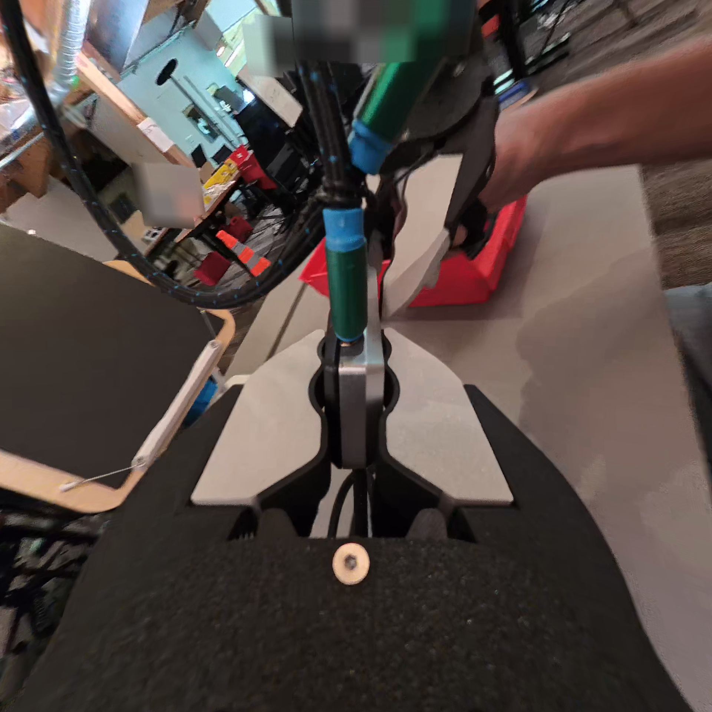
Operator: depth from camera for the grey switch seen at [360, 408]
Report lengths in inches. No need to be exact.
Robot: 3 in
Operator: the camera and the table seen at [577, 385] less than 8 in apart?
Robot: No
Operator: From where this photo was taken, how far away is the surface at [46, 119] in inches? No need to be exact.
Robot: 4 in
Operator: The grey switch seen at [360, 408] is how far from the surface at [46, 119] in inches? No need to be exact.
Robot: 5 in
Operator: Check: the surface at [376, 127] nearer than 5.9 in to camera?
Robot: Yes
